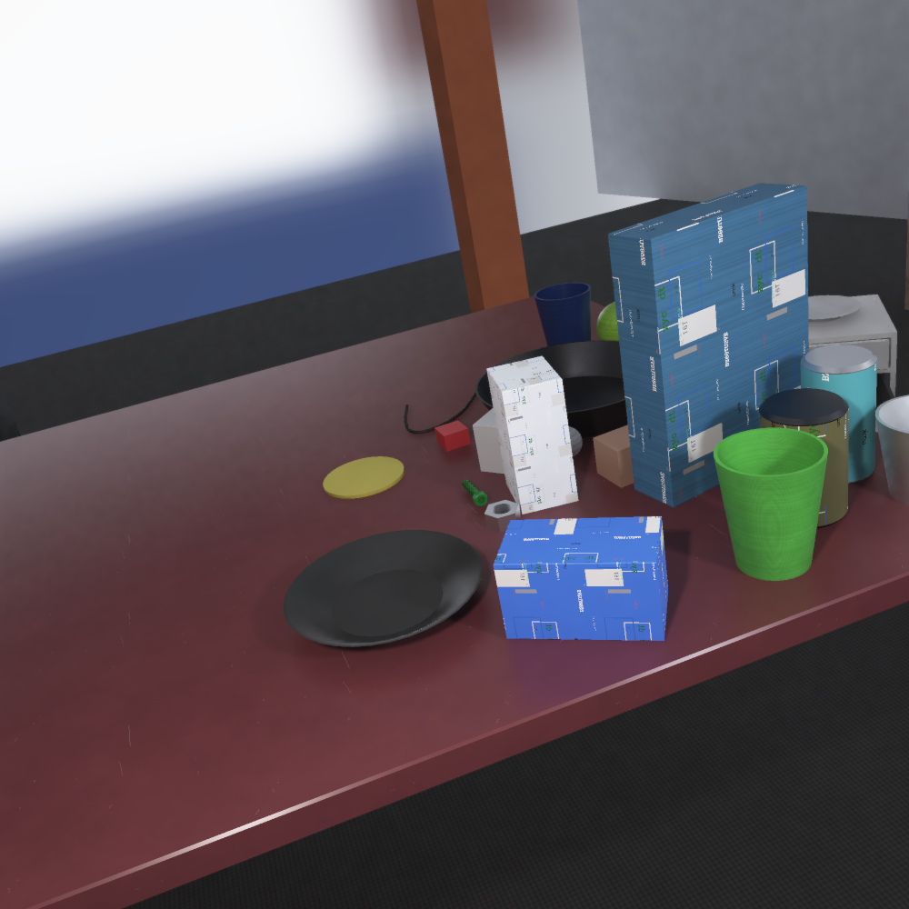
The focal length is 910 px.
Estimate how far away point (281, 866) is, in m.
1.543
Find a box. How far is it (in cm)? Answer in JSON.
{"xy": [708, 327], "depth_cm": 84.7}
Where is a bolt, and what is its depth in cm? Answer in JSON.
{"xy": [475, 494], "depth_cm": 96.2}
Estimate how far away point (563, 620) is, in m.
0.731
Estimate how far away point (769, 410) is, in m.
0.801
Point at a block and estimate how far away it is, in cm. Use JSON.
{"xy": [453, 435], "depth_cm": 110.1}
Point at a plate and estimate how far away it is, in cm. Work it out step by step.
Pixel: (383, 588)
Opposite edges: (284, 616), (480, 560)
Size in pixels = √((480 - 284)² + (616 - 560)²) = 204 px
Actual size ≈ 18.1 cm
Depth = focal length × actual size / size in pixels = 910 × 18.1 / 204 = 80.7 cm
